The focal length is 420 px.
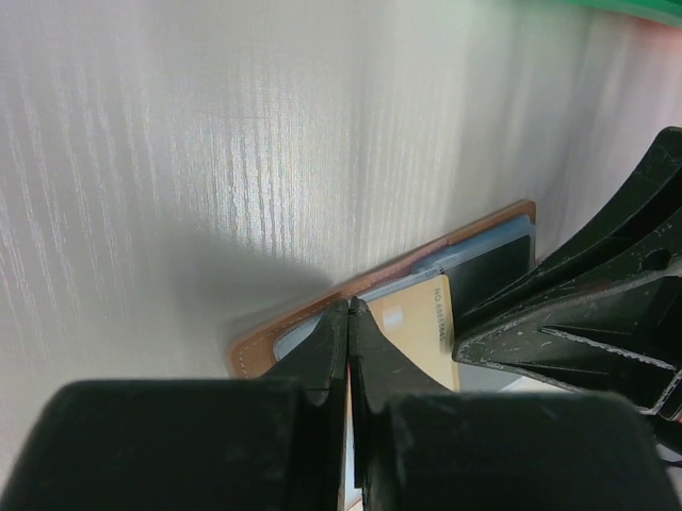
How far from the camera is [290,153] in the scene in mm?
129

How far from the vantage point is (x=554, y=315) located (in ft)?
0.53

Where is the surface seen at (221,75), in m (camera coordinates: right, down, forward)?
(-0.034, -0.049, 0.111)

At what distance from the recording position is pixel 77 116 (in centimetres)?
9.7

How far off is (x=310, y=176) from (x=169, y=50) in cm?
5.2

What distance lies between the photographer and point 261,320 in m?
0.14

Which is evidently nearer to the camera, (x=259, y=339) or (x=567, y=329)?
(x=259, y=339)

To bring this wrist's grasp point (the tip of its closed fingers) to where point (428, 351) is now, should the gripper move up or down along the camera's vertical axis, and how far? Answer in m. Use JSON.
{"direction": "down", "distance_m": 0.022}

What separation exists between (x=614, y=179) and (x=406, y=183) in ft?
0.54

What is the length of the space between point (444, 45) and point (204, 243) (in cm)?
11.0

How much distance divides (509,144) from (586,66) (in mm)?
63

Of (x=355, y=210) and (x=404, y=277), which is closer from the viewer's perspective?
(x=355, y=210)

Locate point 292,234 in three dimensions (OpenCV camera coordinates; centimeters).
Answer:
(-1.8, -0.7, 13.8)

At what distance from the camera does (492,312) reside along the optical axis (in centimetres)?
17.7

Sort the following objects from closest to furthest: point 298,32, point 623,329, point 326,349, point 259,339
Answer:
point 326,349 < point 298,32 < point 259,339 < point 623,329

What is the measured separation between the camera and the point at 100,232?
0.11 m

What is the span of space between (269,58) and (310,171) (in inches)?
1.39

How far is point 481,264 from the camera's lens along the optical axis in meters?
0.18

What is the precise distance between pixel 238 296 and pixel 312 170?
0.05 metres

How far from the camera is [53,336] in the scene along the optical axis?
107 mm

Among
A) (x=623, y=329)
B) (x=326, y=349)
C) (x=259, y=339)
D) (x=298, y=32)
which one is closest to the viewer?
(x=326, y=349)

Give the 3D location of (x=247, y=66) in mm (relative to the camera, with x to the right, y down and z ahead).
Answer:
(-27, -52, 114)

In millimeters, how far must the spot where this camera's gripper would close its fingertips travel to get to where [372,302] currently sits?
11

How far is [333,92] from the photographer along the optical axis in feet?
0.43

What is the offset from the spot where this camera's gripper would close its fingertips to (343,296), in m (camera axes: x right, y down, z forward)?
(-0.002, -0.004, 0.007)

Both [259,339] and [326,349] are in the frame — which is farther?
[259,339]

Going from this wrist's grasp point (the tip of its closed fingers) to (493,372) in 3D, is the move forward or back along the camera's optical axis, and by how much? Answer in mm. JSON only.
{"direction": "forward", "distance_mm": 65}
